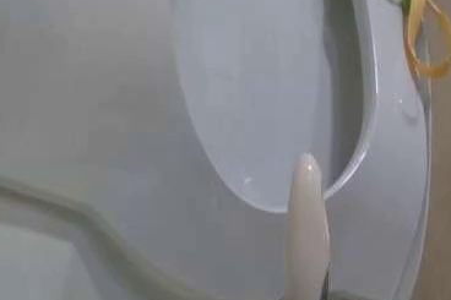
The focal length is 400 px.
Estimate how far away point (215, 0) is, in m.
0.35
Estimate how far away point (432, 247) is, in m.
0.71
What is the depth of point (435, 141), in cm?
76.4
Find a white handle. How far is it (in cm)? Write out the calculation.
Position in the image: (308, 247)
Endpoints: (286, 259), (330, 261)
Span in pixels = √((330 − 286)² + (261 − 259)²) = 44 px
Actual span ≈ 2.1 cm
Depth = focal length × actual span ÷ span in pixels = 400 × 2.1 ÷ 44 = 19.1 cm
